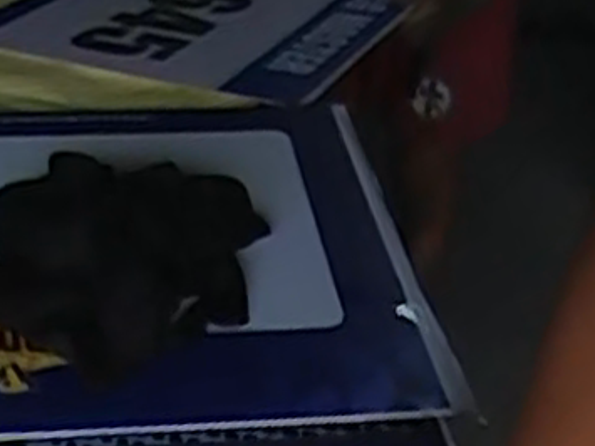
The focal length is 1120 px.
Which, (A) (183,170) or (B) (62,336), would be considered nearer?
(B) (62,336)

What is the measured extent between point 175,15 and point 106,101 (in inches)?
7.86

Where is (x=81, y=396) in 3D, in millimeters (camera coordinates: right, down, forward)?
(-130, 104, 670)

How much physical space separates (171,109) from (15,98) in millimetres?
159

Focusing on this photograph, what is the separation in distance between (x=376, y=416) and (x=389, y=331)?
7.9 cm

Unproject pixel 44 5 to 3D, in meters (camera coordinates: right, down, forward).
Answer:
(-0.294, -0.252, 1.280)

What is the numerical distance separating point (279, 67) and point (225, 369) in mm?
509

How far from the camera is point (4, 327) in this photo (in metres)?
0.711

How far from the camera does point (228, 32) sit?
1.218m

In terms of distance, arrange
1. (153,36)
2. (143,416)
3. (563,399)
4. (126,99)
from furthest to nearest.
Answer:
(153,36) > (126,99) > (143,416) > (563,399)

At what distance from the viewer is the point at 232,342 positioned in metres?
0.725

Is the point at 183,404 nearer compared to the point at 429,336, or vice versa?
the point at 183,404

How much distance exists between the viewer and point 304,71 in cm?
114.6

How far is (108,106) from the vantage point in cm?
105.6

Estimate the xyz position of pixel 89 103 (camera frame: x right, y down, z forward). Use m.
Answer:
(-0.199, -0.115, 1.061)

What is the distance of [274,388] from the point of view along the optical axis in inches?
27.31

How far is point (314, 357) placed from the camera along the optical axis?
2.374 ft

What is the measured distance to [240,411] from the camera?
0.670 m

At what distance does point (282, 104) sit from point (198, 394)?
1.505 ft

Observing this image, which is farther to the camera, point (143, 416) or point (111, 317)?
point (111, 317)

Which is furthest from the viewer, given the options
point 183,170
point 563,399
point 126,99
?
point 126,99

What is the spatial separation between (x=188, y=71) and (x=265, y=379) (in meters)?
0.501

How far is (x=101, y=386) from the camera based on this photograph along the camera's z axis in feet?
2.288
